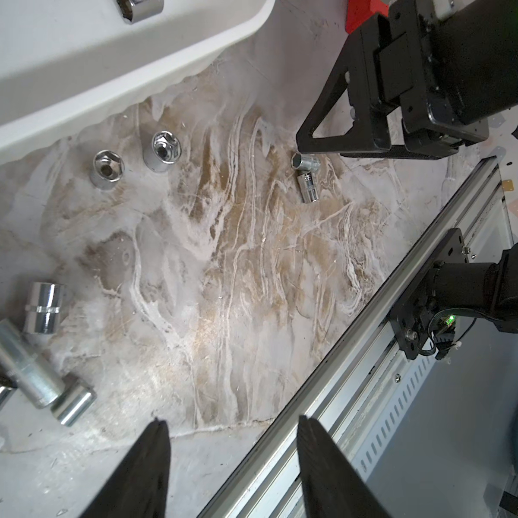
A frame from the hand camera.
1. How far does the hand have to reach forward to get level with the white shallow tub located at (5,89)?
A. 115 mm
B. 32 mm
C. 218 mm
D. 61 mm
A
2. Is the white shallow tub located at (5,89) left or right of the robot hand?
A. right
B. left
B
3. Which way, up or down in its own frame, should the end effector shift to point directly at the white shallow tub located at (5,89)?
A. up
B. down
A
